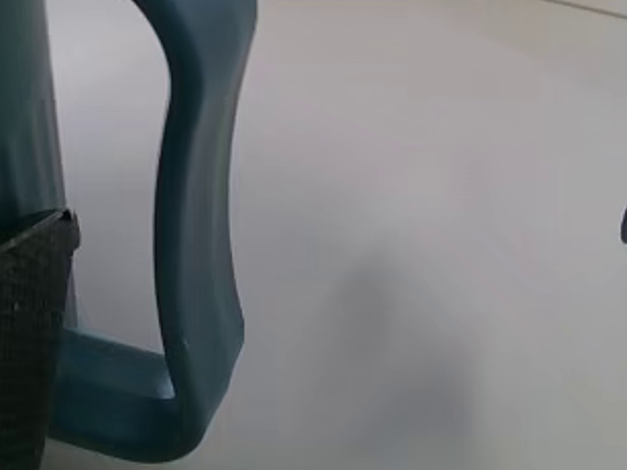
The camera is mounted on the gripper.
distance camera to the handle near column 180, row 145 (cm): 7.7
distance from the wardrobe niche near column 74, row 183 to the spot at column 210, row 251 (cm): not visible
